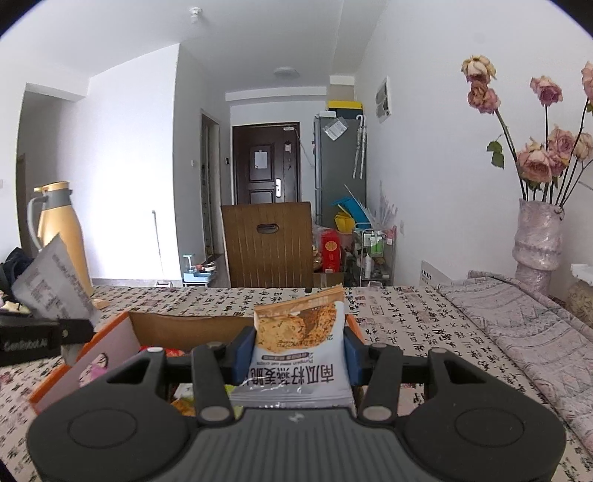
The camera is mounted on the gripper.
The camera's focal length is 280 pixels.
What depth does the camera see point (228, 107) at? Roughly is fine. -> 4.1 m
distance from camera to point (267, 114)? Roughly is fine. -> 4.2 m
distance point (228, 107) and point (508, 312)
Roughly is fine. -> 5.0 m
